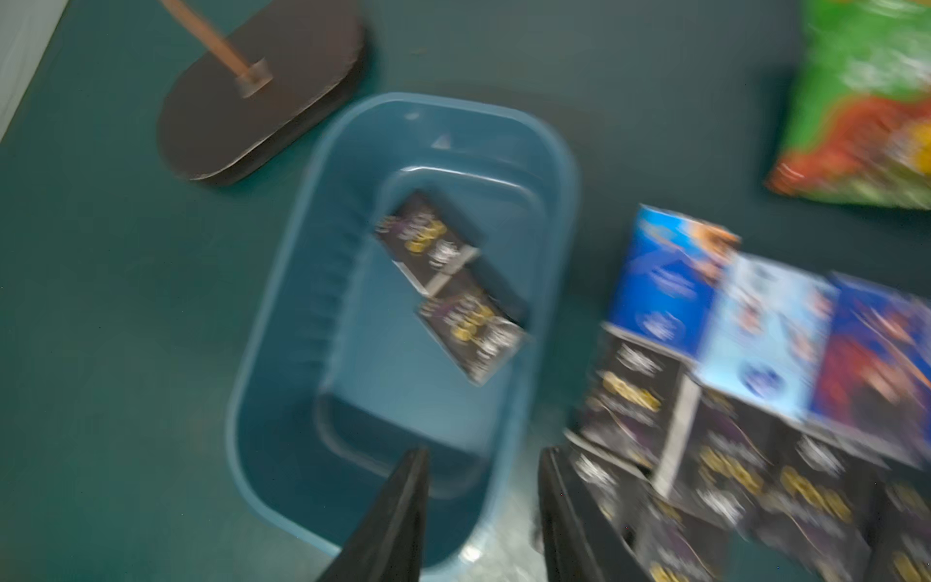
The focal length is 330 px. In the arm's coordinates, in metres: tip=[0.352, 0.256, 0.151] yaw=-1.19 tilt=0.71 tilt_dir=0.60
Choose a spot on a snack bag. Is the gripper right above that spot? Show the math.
Snack bag: pixel (855, 156)
Going straight down, the gripper lands at: (507, 412)
Error right in the image: about 0.210 m
Error up in the image: about 0.141 m
Image right, in the arm's axes = (cos(yaw), sin(yaw)) = (cos(-1.19), sin(-1.19)) = (0.372, -0.928)
Image up, in the arm's axes = (-sin(yaw), cos(yaw)) = (0.928, 0.372)
Move = error right * image right + error up * image up = 0.210 * (0.372, -0.928) + 0.141 * (0.928, 0.372) = (0.209, -0.142) m
Goal = tip + move = (0.352, 0.256) + (0.209, -0.142) = (0.561, 0.114) m
Distance to move = sqrt(0.209^2 + (-0.142)^2) = 0.253 m
Lined up (within 0.02 m)? 0.253 >= 0.02, so no
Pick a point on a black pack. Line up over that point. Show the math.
Black pack: pixel (625, 415)
Going straight down, the gripper lands at: (507, 412)
Error right in the image: about 0.072 m
Error up in the image: about 0.002 m
Image right, in the arm's axes = (cos(yaw), sin(yaw)) = (cos(-1.19), sin(-1.19)) = (0.372, -0.928)
Image up, in the arm's axes = (-sin(yaw), cos(yaw)) = (0.928, 0.372)
Move = error right * image right + error up * image up = 0.072 * (0.372, -0.928) + 0.002 * (0.928, 0.372) = (0.029, -0.066) m
Goal = tip + move = (0.352, 0.256) + (0.029, -0.066) = (0.381, 0.190) m
Distance to move = sqrt(0.029^2 + (-0.066)^2) = 0.072 m
Lined up before moving (within 0.02 m)? 0.072 >= 0.02, so no
